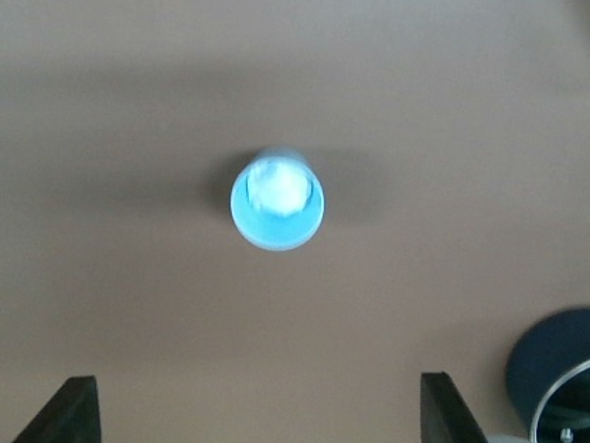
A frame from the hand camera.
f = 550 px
The camera depth at the point at [119, 271] is fifty-six centimetres.
Measured from the camera, the point at [565, 179] is fifty-two centimetres away.
From where the picture was taken, the point at [214, 248] is about fifty-five centimetres away.
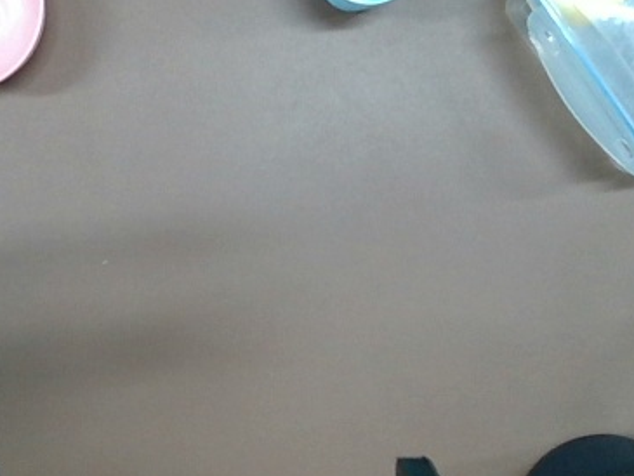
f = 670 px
The camera depth at the point at [358, 403] is sixty-one centimetres.
Measured from the camera, the point at [454, 153] is fifty-nine centimetres away.
From where the picture was taken, the point at [270, 122] is about fifty-seven centimetres away.
